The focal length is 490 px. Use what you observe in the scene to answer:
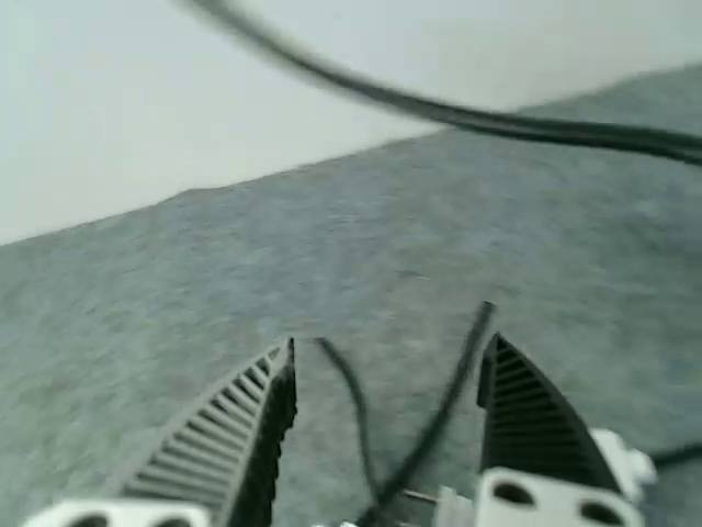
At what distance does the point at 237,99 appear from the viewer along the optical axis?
40.0 cm

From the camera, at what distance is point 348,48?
389 mm

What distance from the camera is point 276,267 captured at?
1.132 ft

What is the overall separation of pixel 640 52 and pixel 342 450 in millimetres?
422

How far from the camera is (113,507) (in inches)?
2.80

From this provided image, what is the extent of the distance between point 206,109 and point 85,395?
234 mm

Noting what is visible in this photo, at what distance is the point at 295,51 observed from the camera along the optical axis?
0.384 meters

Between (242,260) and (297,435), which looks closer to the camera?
(297,435)

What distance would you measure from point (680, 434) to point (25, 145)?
18.44 inches

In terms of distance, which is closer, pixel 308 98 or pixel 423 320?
pixel 423 320

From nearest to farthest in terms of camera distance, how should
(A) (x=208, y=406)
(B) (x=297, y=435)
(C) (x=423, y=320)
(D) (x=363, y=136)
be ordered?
(A) (x=208, y=406) → (B) (x=297, y=435) → (C) (x=423, y=320) → (D) (x=363, y=136)

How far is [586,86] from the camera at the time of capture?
442 mm

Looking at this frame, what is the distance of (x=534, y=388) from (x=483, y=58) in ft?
1.219

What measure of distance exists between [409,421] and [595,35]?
0.364 m

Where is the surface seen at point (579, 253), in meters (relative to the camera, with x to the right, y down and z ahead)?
(0.140, -0.007, 0.301)

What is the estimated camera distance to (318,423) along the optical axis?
248mm

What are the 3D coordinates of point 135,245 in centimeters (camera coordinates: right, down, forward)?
(-17.1, -1.5, 39.8)

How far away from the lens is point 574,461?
0.272 feet

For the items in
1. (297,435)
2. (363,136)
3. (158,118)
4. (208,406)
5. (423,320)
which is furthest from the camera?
(363,136)

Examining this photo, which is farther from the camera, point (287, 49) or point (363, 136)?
point (363, 136)

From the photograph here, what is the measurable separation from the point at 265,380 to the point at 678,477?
0.612 feet

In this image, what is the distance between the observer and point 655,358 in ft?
0.783

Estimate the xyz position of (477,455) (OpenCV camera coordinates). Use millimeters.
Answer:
(57, 85, 220)
